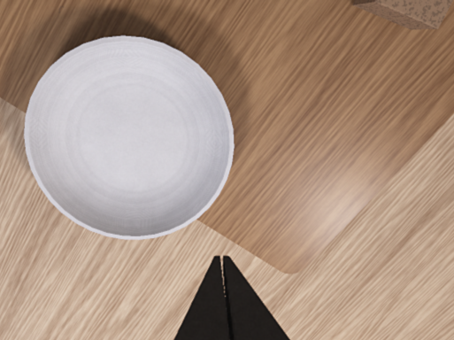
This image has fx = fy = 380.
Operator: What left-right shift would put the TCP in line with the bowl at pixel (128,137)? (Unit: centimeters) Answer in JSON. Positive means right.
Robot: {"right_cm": -5.8}
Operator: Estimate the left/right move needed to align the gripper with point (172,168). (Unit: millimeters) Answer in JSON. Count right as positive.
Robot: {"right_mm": -26}
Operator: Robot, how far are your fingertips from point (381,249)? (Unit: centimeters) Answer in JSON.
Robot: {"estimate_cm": 29.0}
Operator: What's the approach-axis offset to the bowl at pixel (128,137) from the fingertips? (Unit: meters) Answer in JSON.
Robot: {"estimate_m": 0.177}
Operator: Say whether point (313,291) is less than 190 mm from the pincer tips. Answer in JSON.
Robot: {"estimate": false}
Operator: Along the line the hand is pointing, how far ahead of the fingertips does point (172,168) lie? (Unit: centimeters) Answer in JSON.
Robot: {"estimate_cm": 17.7}
